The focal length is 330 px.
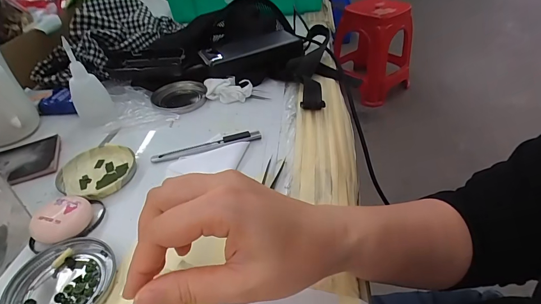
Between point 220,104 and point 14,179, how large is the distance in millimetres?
250

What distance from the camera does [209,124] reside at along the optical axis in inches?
16.69

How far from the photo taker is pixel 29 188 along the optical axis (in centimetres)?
34.2

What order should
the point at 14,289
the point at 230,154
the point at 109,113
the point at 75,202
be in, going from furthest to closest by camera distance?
the point at 109,113 > the point at 230,154 > the point at 75,202 > the point at 14,289

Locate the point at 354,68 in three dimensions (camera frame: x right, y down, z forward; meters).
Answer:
(0.560, -0.560, 2.178)

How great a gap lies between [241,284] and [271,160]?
0.640ft

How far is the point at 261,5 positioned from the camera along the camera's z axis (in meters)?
0.559

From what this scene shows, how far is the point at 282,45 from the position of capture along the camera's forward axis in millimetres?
488

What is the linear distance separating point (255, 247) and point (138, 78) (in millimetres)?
399

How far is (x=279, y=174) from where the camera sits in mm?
341

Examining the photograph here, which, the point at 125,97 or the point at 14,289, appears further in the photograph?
the point at 125,97

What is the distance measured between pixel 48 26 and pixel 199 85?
0.987 feet

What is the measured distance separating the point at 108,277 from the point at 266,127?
23.3cm

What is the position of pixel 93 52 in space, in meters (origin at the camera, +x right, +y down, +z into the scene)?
(-0.260, -0.146, 0.479)

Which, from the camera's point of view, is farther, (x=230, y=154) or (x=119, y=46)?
(x=119, y=46)

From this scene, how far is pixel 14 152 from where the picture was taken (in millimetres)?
388

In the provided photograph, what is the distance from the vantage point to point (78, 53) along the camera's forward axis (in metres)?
0.485

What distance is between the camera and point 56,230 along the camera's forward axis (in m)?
0.280

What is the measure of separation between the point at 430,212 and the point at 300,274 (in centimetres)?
16.5

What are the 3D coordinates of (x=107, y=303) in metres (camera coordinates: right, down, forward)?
(-0.122, 0.114, 0.245)

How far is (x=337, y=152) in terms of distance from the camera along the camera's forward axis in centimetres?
36.1

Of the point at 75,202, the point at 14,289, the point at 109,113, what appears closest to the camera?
the point at 14,289

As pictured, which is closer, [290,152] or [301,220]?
[301,220]
